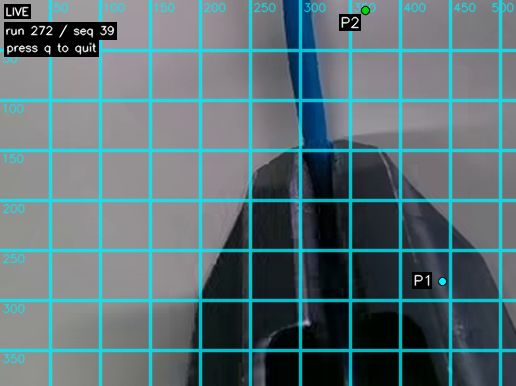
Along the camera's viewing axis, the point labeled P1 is sixty-six millimetres out.
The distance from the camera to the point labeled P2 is one hundred six millimetres.
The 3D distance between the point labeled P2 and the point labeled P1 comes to fifty-eight millimetres.
